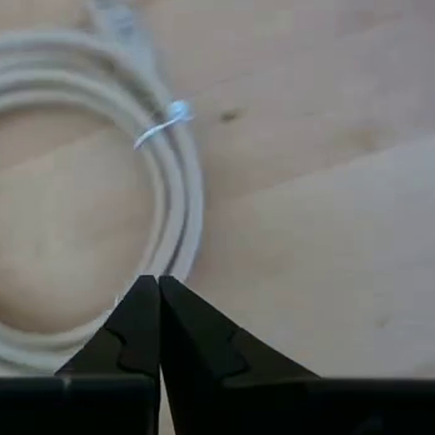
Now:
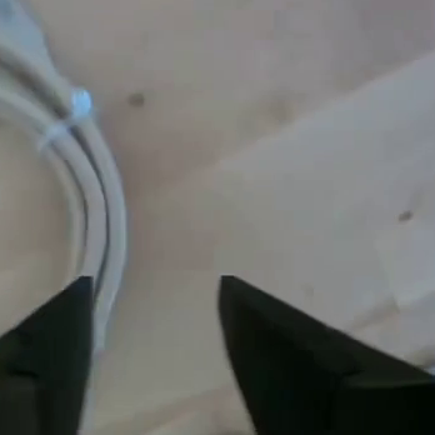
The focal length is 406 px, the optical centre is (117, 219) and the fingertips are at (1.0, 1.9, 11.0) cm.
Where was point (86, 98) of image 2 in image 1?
[183, 105]
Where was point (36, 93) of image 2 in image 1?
[140, 97]
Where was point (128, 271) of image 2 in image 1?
[196, 269]
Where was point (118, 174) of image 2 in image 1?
[200, 177]
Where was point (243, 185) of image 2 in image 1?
[321, 205]
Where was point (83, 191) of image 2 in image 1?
[167, 186]
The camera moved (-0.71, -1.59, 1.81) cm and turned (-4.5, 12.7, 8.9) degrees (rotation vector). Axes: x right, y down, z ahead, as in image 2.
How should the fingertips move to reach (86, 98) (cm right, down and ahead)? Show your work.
Same point in image 1: (183, 105)
Lens distortion: small
With the camera's turn undone = (183, 105) rotated by (4.5, -12.7, -8.9) degrees = (72, 69)
Shift in y = 69 − 98 = -29 px
Pixels from centre = 69 − 219 = -150 px
Depth = (focal length × move down − pixels from centre × move ahead) ÷ shift = (406 × (-1.59) − (-150) × 1.81) ÷ (-29) = (-645.54 − (-271.5)) ÷ (-29) = -374.04 ÷ (-29) = 12.9 cm
Right of the camera = (x − centre x) × depth ÷ focal length = (86 − 117) × 12.9 ÷ 406 = -1.0 cm
Down from the camera = (y − centre y) × depth ÷ focal length = (98 − 219) × 12.9 ÷ 406 = -3.8 cm
Offset = (right, down, depth) − fingertips = (-1.0, -3.8, 12.9) − (1.0, 1.9, 11.0) = (-2.0, -5.7, 1.9) cm
Would closing now pinch that exact spot? no
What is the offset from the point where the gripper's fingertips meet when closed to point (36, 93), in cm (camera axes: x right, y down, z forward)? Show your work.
Same point in image 1: (140, 97)
Lens distortion: small
With the camera's turn undone = (140, 97) rotated by (4.5, -12.7, -8.9) degrees = (26, 64)
Shift in y = 64 − 93 = -29 px
Pixels from centre = 64 − 219 = -155 px
Depth = (focal length × move down − pixels from centre × move ahead) ÷ shift = (406 × (-1.59) − (-155) × 1.81) ÷ (-29) = (-645.54 − (-280.55)) ÷ (-29) = -364.99 ÷ (-29) = 12.6 cm
Right of the camera = (x − centre x) × depth ÷ focal length = (36 − 117) × 12.6 ÷ 406 = -2.5 cm
Down from the camera = (y − centre y) × depth ÷ focal length = (93 − 219) × 12.6 ÷ 406 = -3.9 cm
Offset = (right, down, depth) − fingertips = (-2.5, -3.9, 12.6) − (1.0, 1.9, 11.0) = (-3.5, -5.8, 1.6) cm
Would closing now pinch that exact spot? no
